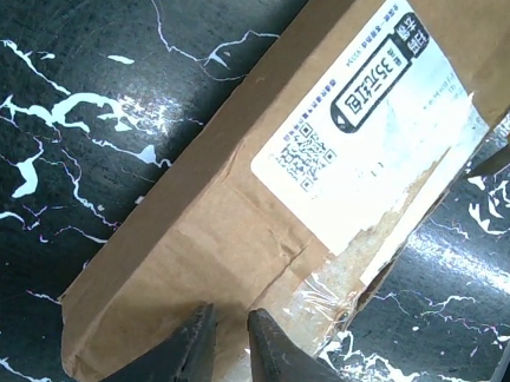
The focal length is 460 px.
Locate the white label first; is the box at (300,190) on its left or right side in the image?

left

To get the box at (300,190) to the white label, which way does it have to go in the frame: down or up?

up

